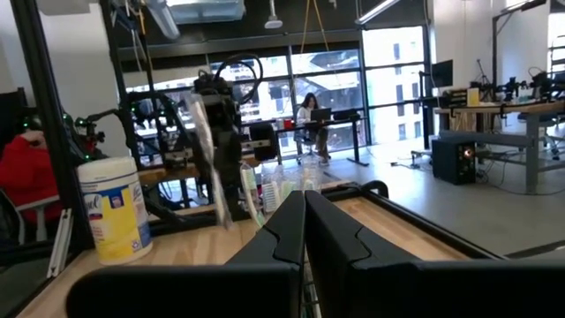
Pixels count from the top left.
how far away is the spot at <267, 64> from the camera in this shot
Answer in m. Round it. 4.6
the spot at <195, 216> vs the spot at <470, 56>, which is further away spot at <470, 56>
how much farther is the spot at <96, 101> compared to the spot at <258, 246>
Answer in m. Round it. 3.3
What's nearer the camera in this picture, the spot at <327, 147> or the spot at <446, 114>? spot at <446, 114>
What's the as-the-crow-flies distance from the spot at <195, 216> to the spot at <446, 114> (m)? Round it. 3.6
